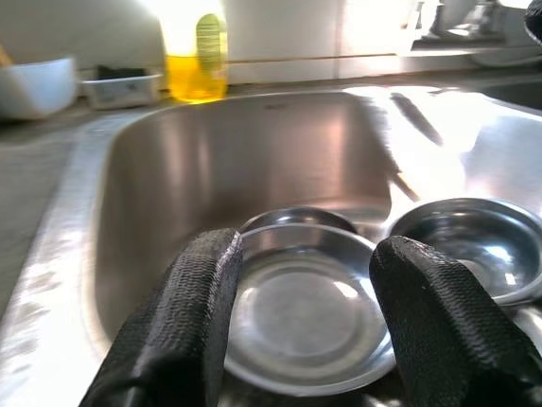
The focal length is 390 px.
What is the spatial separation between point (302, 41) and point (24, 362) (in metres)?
0.530

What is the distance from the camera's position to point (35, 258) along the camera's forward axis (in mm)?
177

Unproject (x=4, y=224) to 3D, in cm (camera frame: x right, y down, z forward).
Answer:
(-14.3, 1.2, 20.8)

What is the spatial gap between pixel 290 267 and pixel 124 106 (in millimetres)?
263

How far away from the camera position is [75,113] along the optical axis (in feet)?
1.401

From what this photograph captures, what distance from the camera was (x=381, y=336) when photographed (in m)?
0.319

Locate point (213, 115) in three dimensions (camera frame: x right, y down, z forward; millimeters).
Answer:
(-72, -110, 487)

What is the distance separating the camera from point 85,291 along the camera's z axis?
15.4cm

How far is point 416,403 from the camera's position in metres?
0.073

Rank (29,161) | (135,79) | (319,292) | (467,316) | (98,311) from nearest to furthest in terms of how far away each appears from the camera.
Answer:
(467,316) < (98,311) < (29,161) < (319,292) < (135,79)

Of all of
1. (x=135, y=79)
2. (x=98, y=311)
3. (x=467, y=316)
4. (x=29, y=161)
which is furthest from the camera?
(x=135, y=79)

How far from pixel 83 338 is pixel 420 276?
0.372 feet

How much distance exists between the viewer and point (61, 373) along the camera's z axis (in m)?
0.118

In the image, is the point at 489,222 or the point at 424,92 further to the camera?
the point at 424,92

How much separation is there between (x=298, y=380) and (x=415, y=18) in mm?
453

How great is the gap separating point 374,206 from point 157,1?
0.398 metres

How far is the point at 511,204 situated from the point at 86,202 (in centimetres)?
38.8

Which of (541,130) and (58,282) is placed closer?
(58,282)

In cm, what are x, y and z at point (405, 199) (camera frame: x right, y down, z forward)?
(20.0, -0.6, 56.3)

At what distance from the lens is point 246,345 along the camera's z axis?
1.028ft

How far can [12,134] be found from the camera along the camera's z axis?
1.184 ft

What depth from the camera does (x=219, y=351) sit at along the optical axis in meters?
0.072
